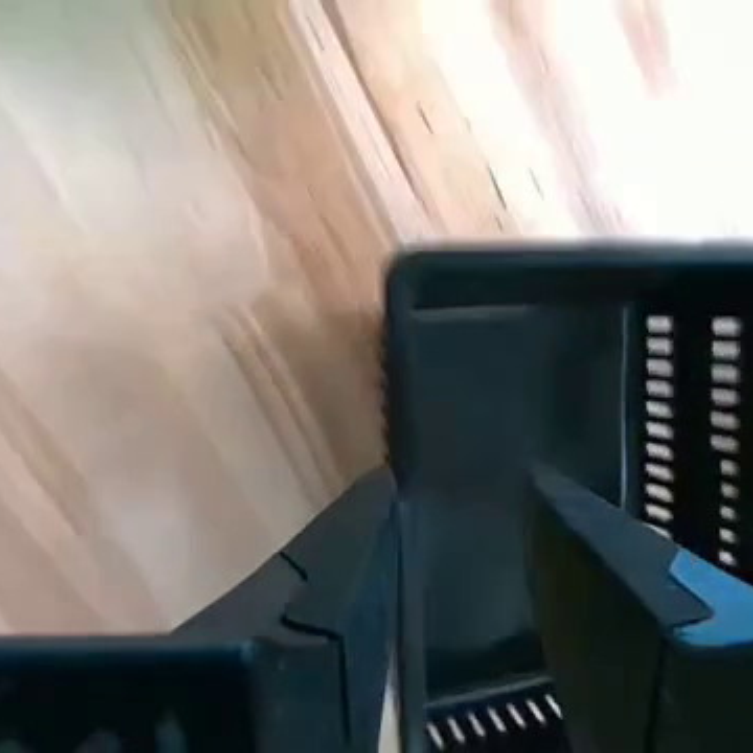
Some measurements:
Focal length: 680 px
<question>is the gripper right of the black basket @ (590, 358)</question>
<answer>No</answer>
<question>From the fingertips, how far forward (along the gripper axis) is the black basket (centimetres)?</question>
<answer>12.0 cm</answer>
